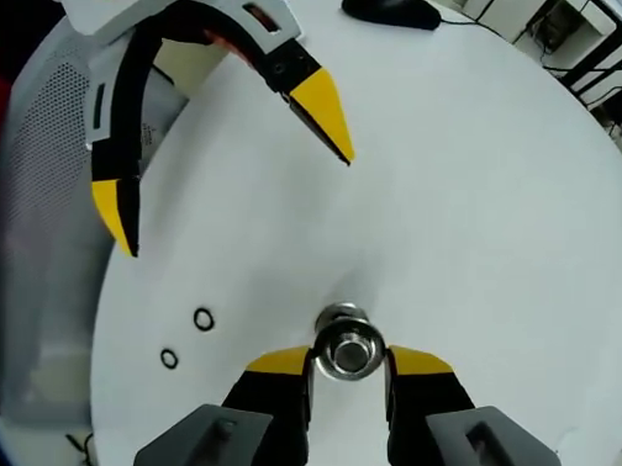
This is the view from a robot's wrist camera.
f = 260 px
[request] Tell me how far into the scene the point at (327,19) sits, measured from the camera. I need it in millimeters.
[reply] 212mm
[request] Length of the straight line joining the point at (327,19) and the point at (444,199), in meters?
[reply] 0.226m
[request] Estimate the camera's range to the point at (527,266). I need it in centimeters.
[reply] 17.0cm
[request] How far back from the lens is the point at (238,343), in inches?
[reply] 7.0in
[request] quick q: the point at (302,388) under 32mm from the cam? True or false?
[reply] false
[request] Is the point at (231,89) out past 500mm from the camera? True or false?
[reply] false
